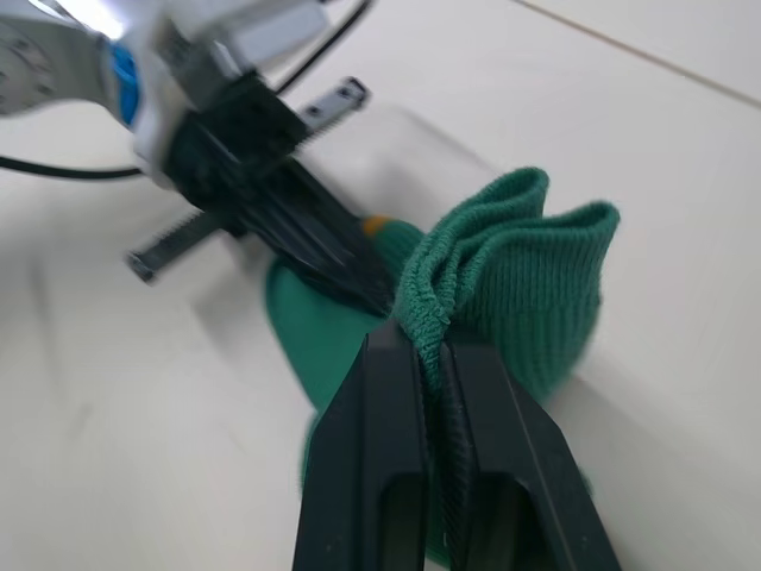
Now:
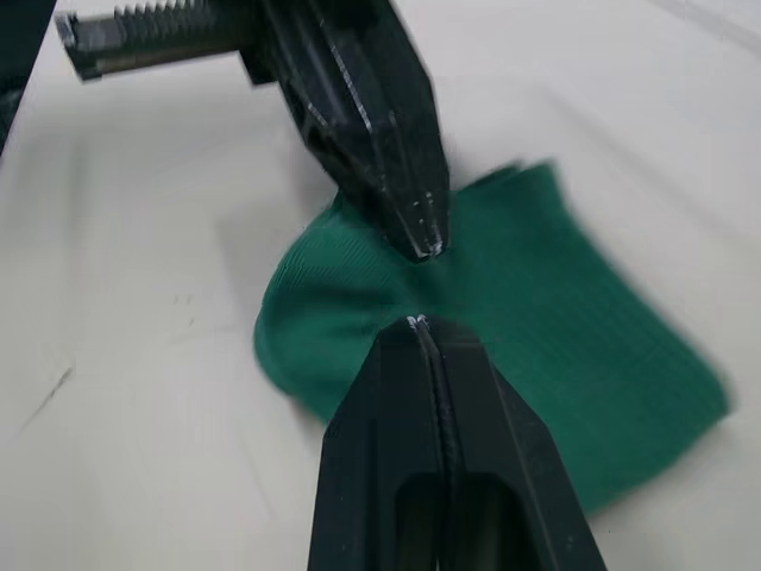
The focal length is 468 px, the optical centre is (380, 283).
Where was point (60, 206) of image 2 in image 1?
[80, 327]
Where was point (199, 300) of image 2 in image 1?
[215, 376]
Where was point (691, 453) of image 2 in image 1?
[567, 398]
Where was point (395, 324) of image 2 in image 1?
on the gripper
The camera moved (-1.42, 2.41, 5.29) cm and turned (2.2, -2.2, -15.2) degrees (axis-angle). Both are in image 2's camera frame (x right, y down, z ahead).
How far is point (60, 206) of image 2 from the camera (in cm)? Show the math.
Match in image 1: (80, 327)
Lens distortion: small
With the camera's turn undone = (80, 327) rotated by (-2.2, 2.2, 15.2) degrees = (101, 268)
Shift in y = 268 - 206 = 62 px
Pixels from centre = 268 - 283 = -15 px
Depth = (focal length * move down - pixels from centre * move ahead) / shift = (468 * 2.41 - (-15) * 5.29) / 62 = (1127.88 - (-79.35)) / 62 = 1207.23 / 62 = 19.5 cm
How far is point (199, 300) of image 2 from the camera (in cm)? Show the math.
Match in image 1: (215, 376)
Lens distortion: small
With the camera's turn undone = (215, 376) rotated by (-2.2, 2.2, 15.2) degrees = (213, 349)
Shift in y = 349 - 300 = 49 px
Pixels from centre = 349 - 283 = 66 px
Depth = (focal length * move down - pixels from centre * move ahead) / shift = (468 * 2.41 - 66 * 5.29) / 49 = (1127.88 - 349.14) / 49 = 778.74 / 49 = 15.9 cm
